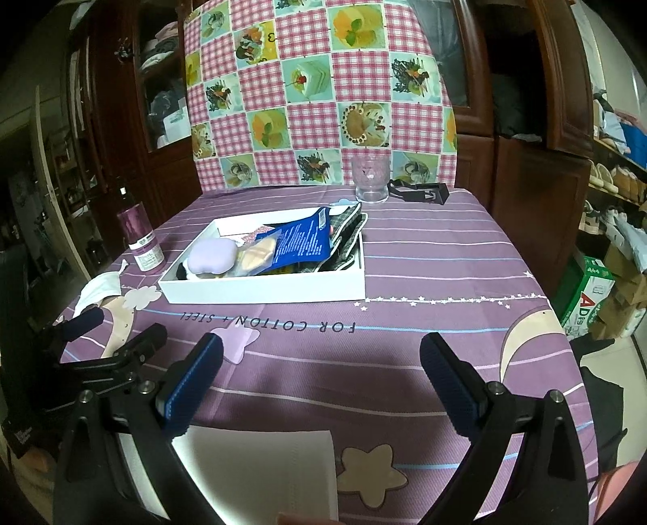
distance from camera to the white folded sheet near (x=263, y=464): 103 millimeters.
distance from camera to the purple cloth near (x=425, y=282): 277 millimeters.
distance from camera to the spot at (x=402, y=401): 165 millimeters.
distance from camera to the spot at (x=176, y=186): 793 millimeters.
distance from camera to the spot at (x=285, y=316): 263 millimeters.
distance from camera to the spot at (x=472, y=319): 218 millimeters.
